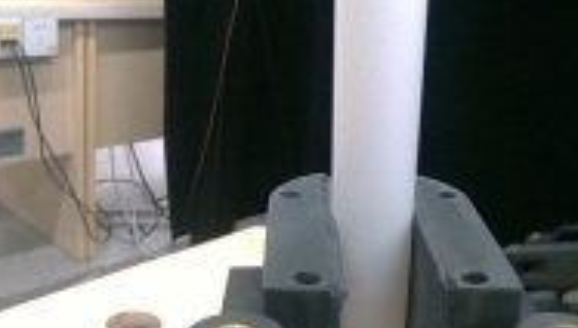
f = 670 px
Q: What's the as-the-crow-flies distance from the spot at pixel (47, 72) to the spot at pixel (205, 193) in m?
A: Around 0.5 meters, point to point.
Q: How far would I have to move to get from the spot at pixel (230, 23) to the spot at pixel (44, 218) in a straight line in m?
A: Straight line: 0.8 meters.
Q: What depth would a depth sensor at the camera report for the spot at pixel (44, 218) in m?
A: About 1.9 meters.
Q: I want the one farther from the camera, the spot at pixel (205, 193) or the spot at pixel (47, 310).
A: It's the spot at pixel (205, 193).
